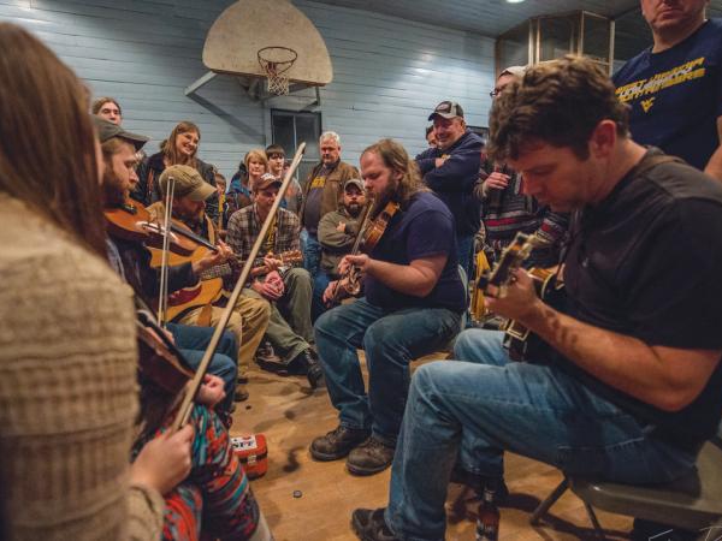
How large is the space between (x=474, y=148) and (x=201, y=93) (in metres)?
4.79

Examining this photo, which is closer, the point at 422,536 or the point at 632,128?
the point at 422,536

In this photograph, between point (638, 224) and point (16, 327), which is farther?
point (638, 224)

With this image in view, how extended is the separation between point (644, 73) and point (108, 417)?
232cm

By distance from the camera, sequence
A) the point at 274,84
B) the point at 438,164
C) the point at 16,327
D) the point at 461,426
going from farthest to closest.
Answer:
the point at 274,84, the point at 438,164, the point at 461,426, the point at 16,327

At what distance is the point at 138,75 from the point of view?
626 cm

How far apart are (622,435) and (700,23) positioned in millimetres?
1693

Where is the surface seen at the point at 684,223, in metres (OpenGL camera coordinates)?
(0.72, 0.11, -1.09)

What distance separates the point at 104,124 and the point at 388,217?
1451 millimetres

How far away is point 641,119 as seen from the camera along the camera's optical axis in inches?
79.3

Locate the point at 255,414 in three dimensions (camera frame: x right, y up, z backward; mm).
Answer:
(-683, -924, -2915)

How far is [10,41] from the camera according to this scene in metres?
0.60

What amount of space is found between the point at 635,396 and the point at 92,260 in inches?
46.2

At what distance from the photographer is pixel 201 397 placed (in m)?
1.36

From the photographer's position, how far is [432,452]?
1.40m

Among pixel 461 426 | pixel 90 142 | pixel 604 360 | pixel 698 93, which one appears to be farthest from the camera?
pixel 698 93

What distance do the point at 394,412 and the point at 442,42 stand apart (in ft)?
27.3

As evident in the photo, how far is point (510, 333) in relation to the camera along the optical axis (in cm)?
146

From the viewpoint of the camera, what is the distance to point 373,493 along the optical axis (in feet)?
6.93

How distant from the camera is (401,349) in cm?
225

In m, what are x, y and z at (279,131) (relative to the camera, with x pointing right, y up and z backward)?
(-1.35, 2.29, -7.49)

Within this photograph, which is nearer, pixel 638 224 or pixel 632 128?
pixel 638 224

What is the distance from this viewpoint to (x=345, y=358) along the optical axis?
2532 millimetres
